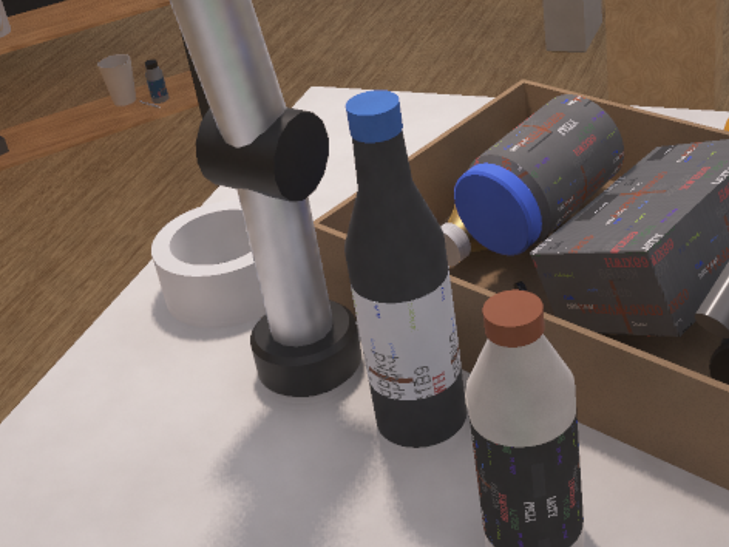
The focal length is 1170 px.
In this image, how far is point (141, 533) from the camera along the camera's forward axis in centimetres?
72.6

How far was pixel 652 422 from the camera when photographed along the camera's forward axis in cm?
69.7

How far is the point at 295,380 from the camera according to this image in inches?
31.26

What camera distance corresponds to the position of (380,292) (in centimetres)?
68.3

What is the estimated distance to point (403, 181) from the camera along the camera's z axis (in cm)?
66.0

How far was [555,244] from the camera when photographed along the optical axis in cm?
79.2

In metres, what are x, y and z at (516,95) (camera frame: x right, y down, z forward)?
(0.128, -0.151, 0.978)

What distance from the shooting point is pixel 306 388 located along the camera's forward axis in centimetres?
79.7

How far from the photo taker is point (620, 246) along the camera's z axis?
743 mm

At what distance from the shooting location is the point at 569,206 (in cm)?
82.7

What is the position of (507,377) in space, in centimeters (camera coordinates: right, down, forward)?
(7.1, 5.2, 58.4)

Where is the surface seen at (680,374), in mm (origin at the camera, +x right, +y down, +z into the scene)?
(179, 57, 659)
